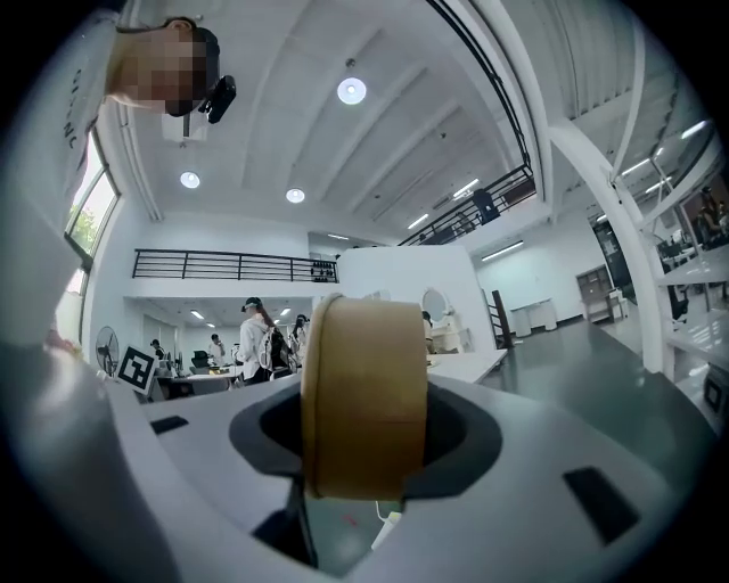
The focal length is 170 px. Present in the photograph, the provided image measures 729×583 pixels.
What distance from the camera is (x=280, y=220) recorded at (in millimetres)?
5083

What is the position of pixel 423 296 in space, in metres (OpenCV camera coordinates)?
(1.062, 0.151, 3.021)

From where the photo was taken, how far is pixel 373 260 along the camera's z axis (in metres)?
4.206

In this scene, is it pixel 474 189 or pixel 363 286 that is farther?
pixel 474 189

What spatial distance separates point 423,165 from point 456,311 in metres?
5.249

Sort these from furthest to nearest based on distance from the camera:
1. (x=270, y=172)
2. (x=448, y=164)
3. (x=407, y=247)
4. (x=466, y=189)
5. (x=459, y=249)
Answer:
(x=466, y=189) → (x=448, y=164) → (x=270, y=172) → (x=407, y=247) → (x=459, y=249)

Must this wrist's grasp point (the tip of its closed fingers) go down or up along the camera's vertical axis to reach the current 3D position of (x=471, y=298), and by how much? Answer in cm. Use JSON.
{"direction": "down", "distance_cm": 11.1}

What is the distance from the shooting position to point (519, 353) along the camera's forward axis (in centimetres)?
227.9

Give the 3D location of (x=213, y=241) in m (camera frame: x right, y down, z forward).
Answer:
(-4.143, -1.274, 3.754)

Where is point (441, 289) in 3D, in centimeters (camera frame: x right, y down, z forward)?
(131.1, 2.6, 279.1)

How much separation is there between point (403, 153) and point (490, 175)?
382.4cm

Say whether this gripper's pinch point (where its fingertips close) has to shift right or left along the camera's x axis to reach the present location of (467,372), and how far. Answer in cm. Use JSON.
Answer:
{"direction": "right", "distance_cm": 44.3}

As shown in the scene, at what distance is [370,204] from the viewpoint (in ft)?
22.009

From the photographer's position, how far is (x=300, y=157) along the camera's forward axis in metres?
4.264

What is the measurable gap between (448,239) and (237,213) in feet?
20.348

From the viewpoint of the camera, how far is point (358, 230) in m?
6.838

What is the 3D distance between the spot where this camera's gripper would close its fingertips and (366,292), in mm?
4266

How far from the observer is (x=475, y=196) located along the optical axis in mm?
3574

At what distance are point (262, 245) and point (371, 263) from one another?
10.732 feet

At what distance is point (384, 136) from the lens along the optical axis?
4033 mm

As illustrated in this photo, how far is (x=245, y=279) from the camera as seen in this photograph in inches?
154.76

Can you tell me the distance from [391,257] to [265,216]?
13.802 ft

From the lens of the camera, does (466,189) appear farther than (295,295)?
Yes

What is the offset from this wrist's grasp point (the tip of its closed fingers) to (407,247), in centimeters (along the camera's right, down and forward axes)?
(87.1, -87.6, 327.0)

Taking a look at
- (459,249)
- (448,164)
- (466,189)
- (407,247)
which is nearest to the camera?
(459,249)

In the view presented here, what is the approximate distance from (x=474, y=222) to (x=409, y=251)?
97.66 inches
